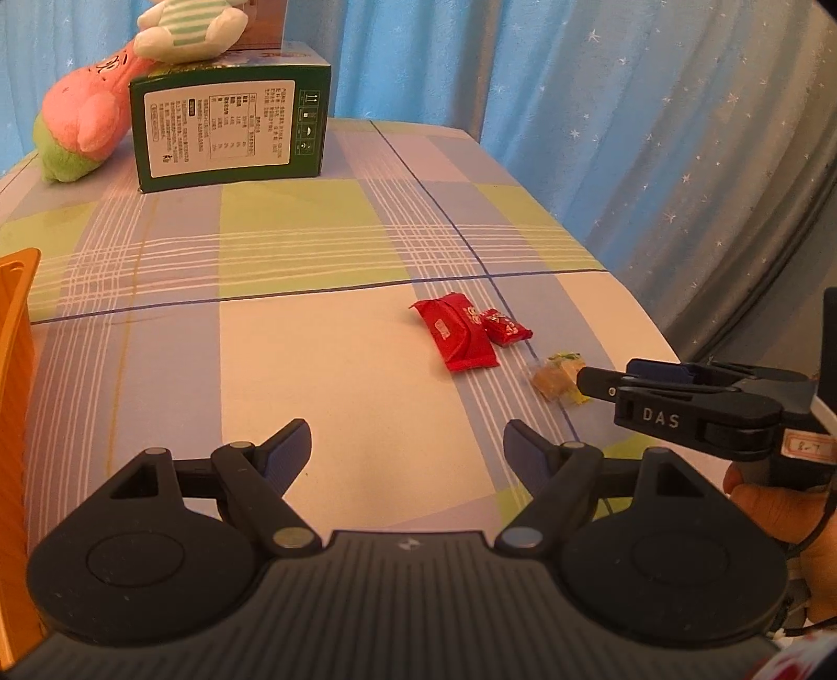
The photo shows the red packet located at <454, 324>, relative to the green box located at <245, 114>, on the right.
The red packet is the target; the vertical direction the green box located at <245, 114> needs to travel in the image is down.
